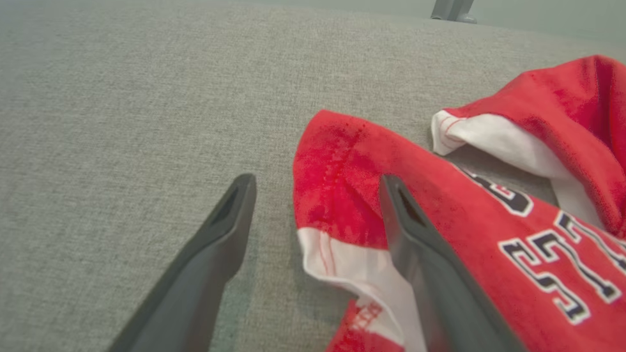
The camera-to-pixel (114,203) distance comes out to thirteen centimetres.
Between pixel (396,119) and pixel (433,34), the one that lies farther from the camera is pixel (433,34).
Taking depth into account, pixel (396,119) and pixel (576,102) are nine centimetres apart.
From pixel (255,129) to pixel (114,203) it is seven centimetres.
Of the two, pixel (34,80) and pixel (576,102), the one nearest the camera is pixel (576,102).
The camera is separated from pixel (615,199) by twelve centimetres.
